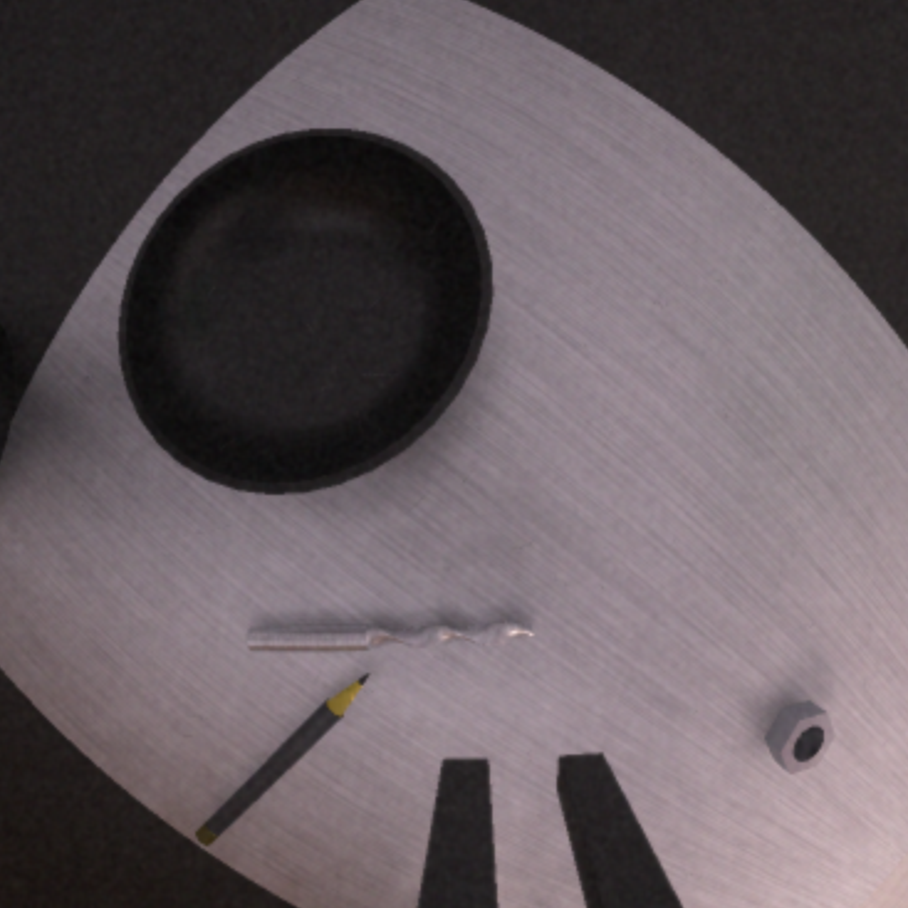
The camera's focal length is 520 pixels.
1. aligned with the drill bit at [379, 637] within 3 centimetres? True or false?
false
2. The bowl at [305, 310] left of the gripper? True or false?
true
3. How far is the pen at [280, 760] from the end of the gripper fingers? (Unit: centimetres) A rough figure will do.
11 centimetres
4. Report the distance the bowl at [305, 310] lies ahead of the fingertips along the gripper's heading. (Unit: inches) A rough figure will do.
3 inches
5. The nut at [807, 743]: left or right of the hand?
right
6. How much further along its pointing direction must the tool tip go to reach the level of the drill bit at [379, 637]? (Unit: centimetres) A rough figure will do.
7 centimetres
